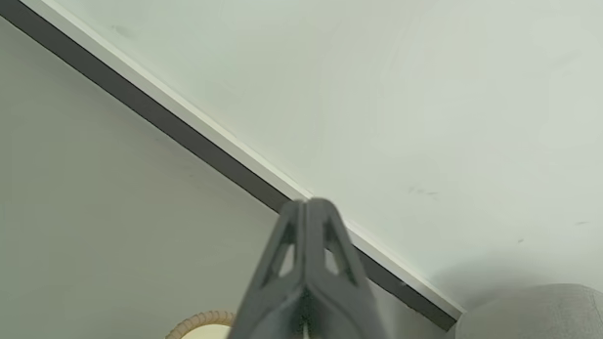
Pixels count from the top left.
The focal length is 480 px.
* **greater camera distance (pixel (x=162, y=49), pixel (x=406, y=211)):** pixel (x=406, y=211)
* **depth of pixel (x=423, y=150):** 0.718 metres
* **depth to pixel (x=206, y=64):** 0.667 metres
